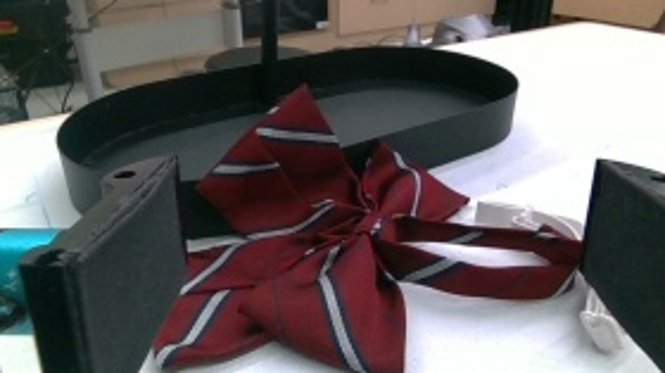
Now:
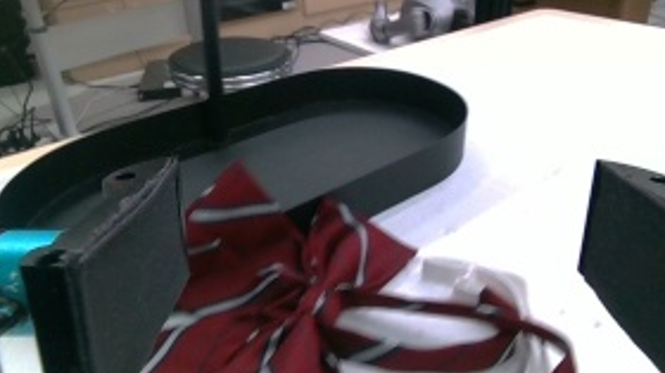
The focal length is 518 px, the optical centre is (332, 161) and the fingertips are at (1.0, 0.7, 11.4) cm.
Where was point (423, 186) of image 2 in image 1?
[473, 149]
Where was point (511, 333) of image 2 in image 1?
[569, 266]
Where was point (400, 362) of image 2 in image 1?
[460, 280]
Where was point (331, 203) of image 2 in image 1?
[385, 148]
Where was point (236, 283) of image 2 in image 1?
[291, 211]
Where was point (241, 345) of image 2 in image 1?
[298, 258]
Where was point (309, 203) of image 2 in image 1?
[365, 144]
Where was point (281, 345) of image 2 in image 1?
[339, 259]
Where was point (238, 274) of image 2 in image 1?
[293, 202]
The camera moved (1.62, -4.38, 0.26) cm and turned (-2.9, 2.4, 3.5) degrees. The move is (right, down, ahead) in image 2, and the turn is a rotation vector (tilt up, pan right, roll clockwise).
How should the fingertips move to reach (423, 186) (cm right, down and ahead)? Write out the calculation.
Same point in image 1: (473, 149)
Lens distortion: small
Without the rotation = (473, 149) rotated by (2.9, -2.4, -3.5) degrees = (449, 115)
Parallax in y = 115 - 186 = -71 px
Pixels from centre = 115 - 161 = -46 px
Depth = (focal length · move down - pixels from centre · move ahead) / parallax = (518 · (-4.38) - (-46) · 0.26) / (-71) = (-2268.84 - (-11.96)) / (-71) = -2256.88 / (-71) = 31.8 cm
Right of the camera = (x - centre x) · depth / focal length = (423 - 332) · 31.8 / 518 = 5.6 cm
Down from the camera = (y - centre y) · depth / focal length = (186 - 161) · 31.8 / 518 = 1.5 cm
Offset = (right, down, depth) - fingertips = (5.6, 1.5, 31.8) - (1.0, 0.7, 11.4) = (4.6, 0.8, 20.4) cm
Between the fingers? no
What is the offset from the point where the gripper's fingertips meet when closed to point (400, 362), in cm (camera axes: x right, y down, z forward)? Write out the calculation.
Same point in image 1: (460, 280)
Lens distortion: small
Without the rotation = (460, 280) rotated by (2.9, -2.4, -3.5) degrees = (442, 245)
Parallax in y = 245 - 362 = -117 px
Pixels from centre = 245 - 161 = 84 px
Depth = (focal length · move down - pixels from centre · move ahead) / parallax = (518 · (-4.38) - 84 · 0.26) / (-117) = (-2268.84 - 21.84) / (-117) = -2290.68 / (-117) = 19.6 cm
Right of the camera = (x - centre x) · depth / focal length = (400 - 332) · 19.6 / 518 = 2.6 cm
Down from the camera = (y - centre y) · depth / focal length = (362 - 161) · 19.6 / 518 = 7.6 cm
Offset = (right, down, depth) - fingertips = (2.6, 7.6, 19.6) - (1.0, 0.7, 11.4) = (1.6, 6.9, 8.2) cm
Between the fingers? no
